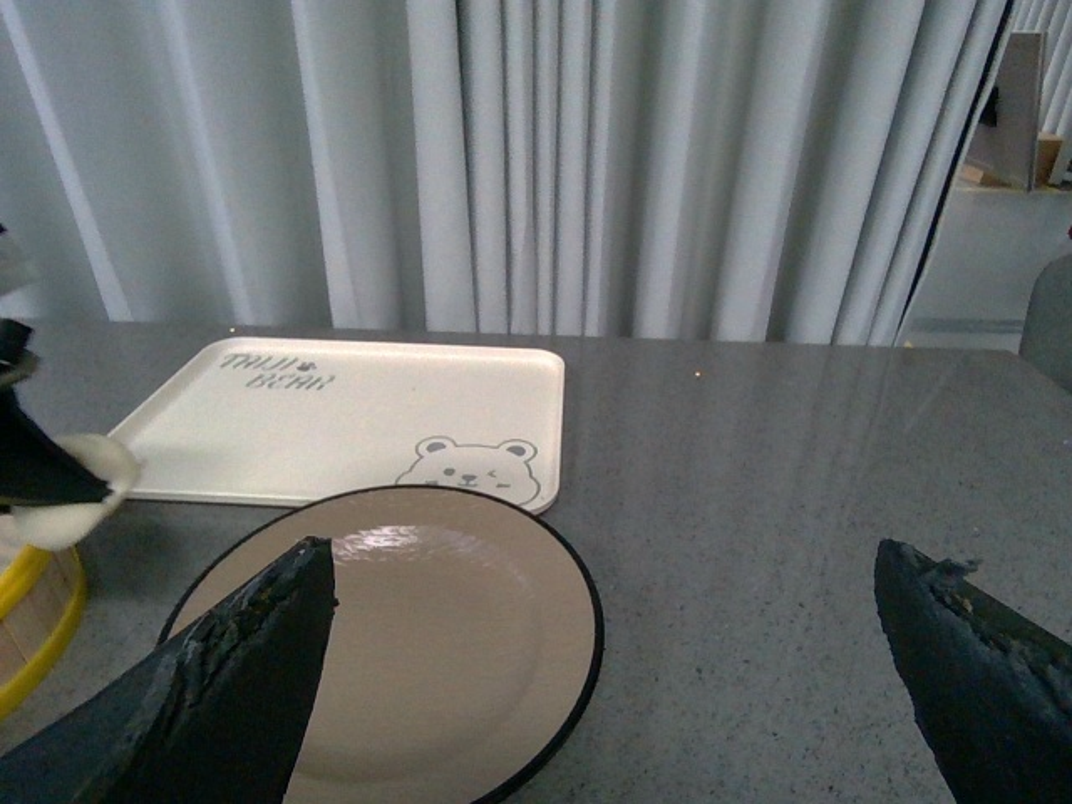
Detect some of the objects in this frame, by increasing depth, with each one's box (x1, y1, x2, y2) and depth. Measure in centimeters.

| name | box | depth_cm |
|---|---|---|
| yellow round container | [0, 546, 87, 719] | 35.6 |
| beige plate | [164, 487, 603, 804] | 36.5 |
| white rectangular tray | [112, 338, 564, 513] | 58.5 |

